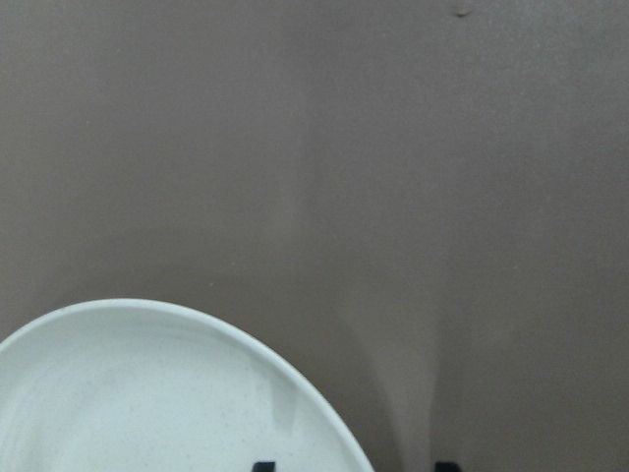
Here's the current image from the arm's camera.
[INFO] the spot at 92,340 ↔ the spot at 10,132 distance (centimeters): 11.4
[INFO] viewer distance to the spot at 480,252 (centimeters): 16.0
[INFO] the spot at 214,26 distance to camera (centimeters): 19.0
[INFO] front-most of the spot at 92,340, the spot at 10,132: spot at 92,340
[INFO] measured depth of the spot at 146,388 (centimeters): 18.6
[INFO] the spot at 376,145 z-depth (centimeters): 17.1
